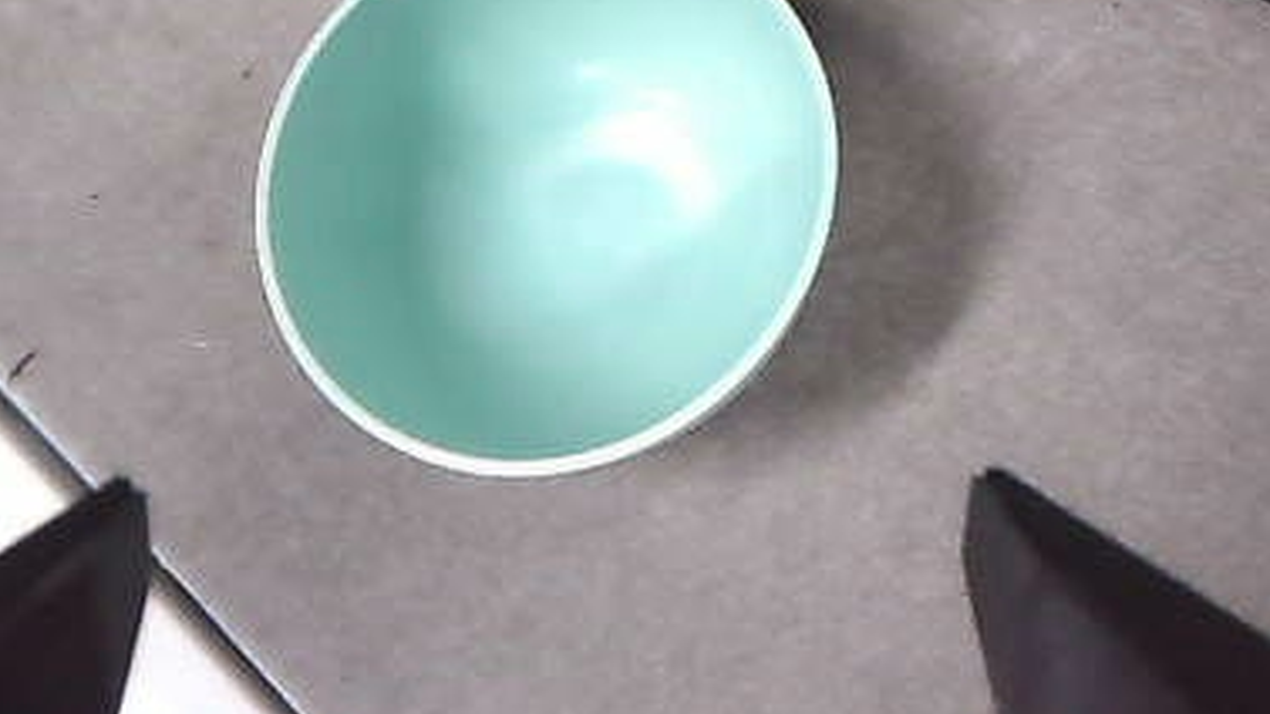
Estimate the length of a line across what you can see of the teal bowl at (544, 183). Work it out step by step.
True span ≈ 11.7 cm
Edge pixels: (257, 188), (837, 188)
Span in pixels = 837 − 257 = 580 px
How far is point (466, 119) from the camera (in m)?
0.349
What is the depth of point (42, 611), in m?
0.100
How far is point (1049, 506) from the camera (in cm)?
11.4
